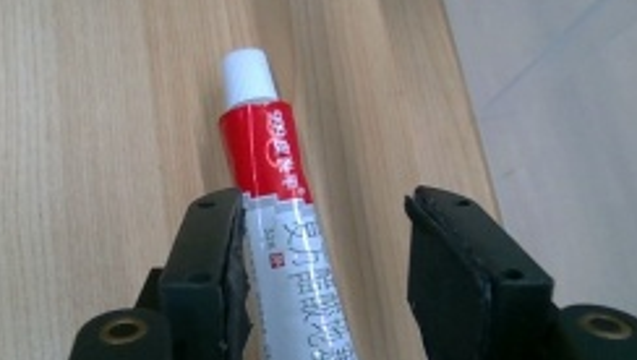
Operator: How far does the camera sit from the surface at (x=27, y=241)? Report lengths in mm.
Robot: The surface at (x=27, y=241) sits about 151 millimetres away.
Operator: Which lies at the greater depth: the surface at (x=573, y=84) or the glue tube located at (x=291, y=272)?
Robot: The more distant is the surface at (x=573, y=84).
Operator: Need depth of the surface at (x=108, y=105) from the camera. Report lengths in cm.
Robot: The surface at (x=108, y=105) sits about 16.7 centimetres away.
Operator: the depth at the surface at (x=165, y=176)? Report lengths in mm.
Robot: Approximately 164 millimetres.
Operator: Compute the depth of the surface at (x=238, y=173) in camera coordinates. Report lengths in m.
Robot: 0.149 metres from the camera.
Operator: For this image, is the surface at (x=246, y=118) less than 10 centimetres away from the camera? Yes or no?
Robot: No
